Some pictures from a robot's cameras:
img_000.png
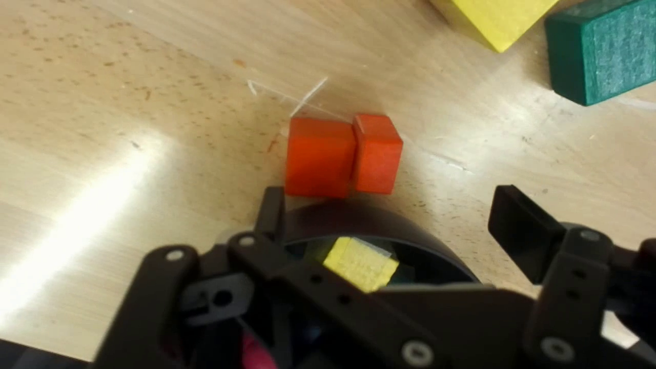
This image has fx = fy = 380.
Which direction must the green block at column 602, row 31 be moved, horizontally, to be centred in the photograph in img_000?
left
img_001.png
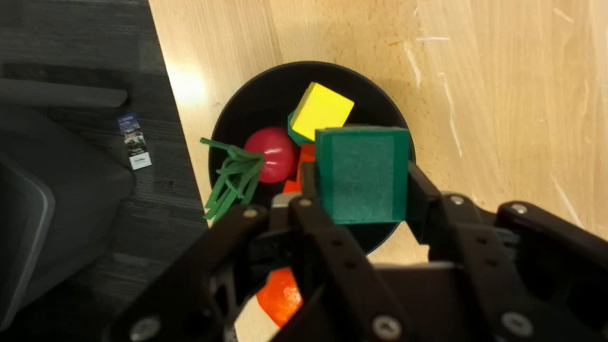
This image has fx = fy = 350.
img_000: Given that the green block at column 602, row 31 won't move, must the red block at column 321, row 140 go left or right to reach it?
right
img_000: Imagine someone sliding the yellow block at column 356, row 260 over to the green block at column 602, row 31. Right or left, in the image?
right
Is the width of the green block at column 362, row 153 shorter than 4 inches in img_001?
yes
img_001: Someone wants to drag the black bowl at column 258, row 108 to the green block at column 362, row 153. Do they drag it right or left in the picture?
right
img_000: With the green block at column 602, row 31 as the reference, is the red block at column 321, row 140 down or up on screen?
down
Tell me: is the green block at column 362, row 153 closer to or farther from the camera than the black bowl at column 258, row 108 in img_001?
closer
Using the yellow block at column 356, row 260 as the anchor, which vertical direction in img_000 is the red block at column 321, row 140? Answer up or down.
up
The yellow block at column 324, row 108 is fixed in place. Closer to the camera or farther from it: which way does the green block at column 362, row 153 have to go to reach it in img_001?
farther
